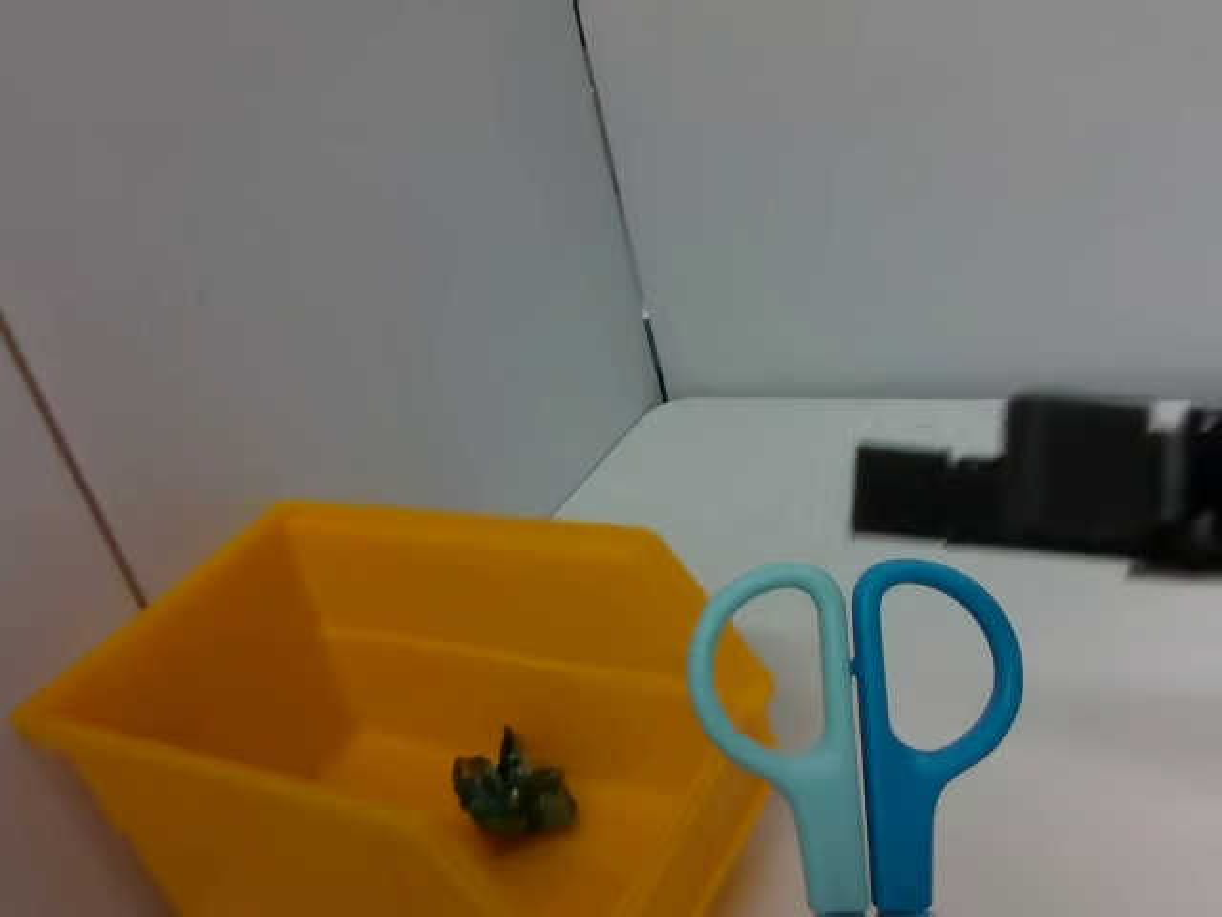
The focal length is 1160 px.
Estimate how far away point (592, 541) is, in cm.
39.9
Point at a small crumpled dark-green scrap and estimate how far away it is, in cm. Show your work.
Pixel: (514, 791)
Edge pixels: (471, 820), (555, 766)
Size in the image = √((555 - 471)² + (820 - 766)²) = 100 px
Physical size ≈ 3.8 cm
Depth = focal length · physical size / size in the image = 1160 · 3.8 / 100 = 44.1 cm
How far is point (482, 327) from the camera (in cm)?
61.1
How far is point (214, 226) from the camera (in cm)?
46.0
